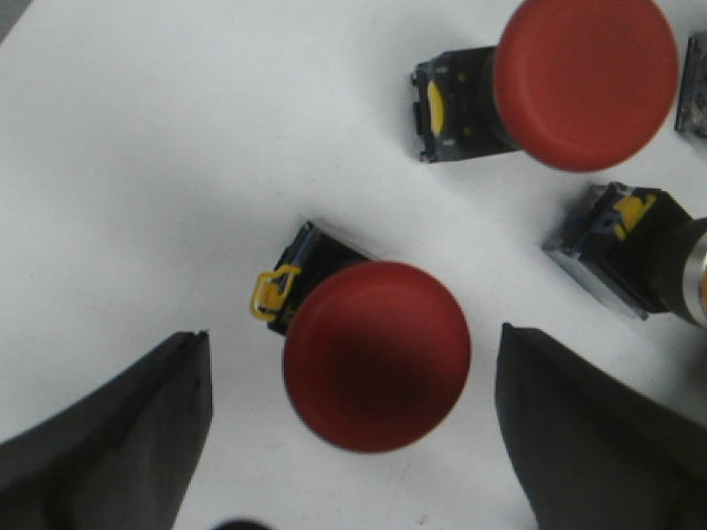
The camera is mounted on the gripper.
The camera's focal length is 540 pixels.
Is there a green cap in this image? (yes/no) no
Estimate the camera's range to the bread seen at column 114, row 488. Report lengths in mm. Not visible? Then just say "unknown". unknown
